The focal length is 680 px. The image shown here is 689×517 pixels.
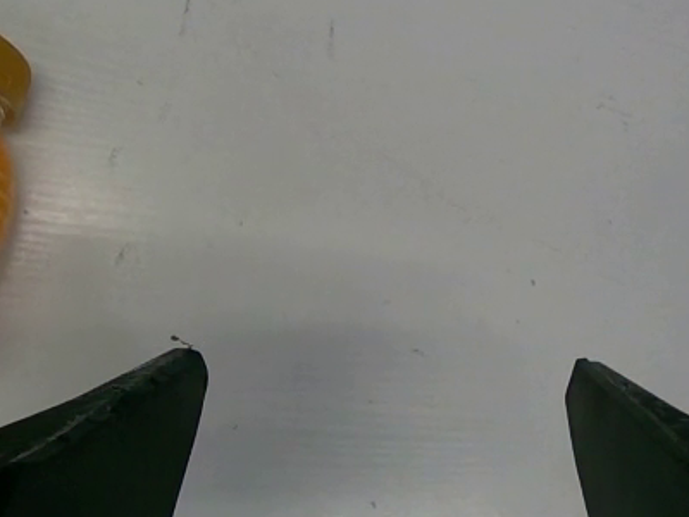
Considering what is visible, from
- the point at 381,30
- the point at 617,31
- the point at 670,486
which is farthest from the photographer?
the point at 617,31

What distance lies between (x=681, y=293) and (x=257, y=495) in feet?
0.915

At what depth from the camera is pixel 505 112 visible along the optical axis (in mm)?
352

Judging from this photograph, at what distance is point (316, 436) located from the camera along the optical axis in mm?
311

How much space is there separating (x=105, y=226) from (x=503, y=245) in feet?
0.629

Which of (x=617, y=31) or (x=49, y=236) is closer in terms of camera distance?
(x=49, y=236)

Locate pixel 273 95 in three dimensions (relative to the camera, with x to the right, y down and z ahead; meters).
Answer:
(-0.031, -0.071, 0.305)

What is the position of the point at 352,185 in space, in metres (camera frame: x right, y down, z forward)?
(0.004, -0.034, 0.319)

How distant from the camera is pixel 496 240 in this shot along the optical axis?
0.349m

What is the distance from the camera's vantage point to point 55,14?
27.4 centimetres

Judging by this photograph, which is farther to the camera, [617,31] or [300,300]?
[617,31]

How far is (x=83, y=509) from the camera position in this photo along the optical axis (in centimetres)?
10.0

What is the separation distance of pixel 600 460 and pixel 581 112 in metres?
0.291

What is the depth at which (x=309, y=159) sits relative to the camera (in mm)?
312

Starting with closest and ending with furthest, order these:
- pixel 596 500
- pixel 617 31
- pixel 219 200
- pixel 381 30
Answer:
pixel 596 500, pixel 219 200, pixel 381 30, pixel 617 31

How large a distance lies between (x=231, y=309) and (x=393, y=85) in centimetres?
13.1

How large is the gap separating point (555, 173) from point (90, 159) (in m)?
0.231

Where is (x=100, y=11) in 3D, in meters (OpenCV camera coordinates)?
(-0.095, -0.097, 0.280)

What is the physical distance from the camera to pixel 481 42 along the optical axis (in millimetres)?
346

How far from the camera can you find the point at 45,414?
0.108 m

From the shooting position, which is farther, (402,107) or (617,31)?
(617,31)

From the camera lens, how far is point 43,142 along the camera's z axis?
27.2 centimetres

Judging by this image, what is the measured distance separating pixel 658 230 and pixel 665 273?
0.027 meters
